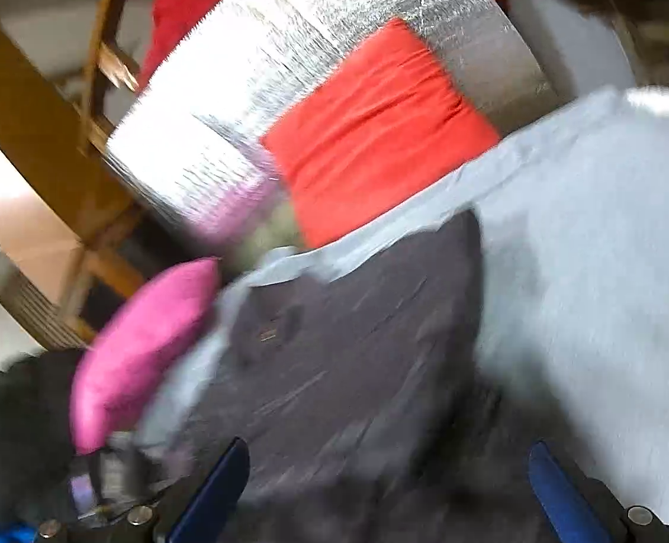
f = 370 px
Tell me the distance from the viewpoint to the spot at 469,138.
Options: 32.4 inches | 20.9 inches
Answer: 20.9 inches
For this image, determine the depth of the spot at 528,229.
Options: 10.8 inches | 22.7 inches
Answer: 10.8 inches
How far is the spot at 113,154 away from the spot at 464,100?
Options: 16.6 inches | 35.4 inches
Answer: 35.4 inches
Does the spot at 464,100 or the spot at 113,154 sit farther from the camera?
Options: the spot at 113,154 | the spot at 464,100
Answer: the spot at 113,154
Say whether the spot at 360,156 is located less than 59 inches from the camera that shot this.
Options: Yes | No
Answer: Yes
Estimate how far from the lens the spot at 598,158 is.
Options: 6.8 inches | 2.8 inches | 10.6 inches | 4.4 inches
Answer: 10.6 inches
